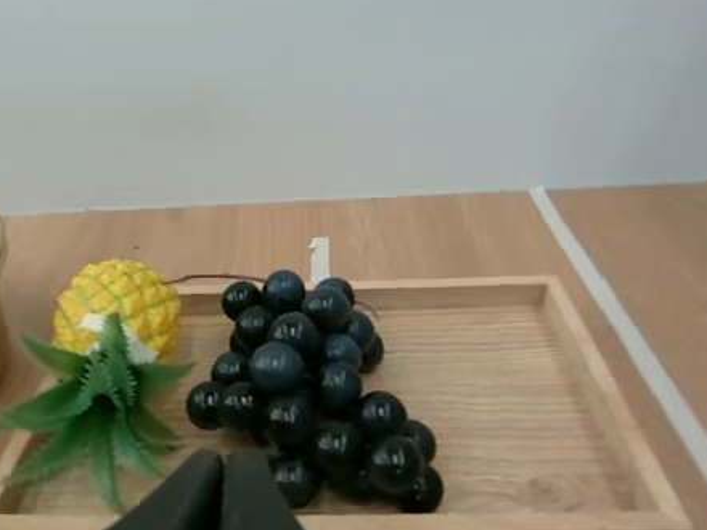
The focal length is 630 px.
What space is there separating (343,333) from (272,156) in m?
0.229

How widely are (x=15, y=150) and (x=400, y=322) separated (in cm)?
32.3

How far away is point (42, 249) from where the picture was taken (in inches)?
16.97

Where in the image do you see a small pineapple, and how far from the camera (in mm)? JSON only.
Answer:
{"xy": [114, 307], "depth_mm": 264}

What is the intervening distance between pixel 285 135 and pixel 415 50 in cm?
10.6

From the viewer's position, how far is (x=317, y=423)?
23.1 centimetres

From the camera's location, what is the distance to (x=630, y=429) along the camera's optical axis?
0.253m

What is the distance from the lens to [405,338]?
1.075 ft

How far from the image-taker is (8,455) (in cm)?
24.1

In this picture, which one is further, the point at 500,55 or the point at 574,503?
the point at 500,55

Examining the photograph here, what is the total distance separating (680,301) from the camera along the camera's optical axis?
0.366 m

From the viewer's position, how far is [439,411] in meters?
0.283

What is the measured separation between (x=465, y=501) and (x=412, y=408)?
5.3 cm

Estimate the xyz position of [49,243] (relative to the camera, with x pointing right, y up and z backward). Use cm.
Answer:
(-22.3, 1.6, -44.0)

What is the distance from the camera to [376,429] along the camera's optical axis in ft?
0.756

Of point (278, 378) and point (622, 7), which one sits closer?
point (278, 378)

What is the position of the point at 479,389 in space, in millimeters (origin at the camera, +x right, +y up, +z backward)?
(59, -59, -295)

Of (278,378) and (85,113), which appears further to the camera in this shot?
(85,113)
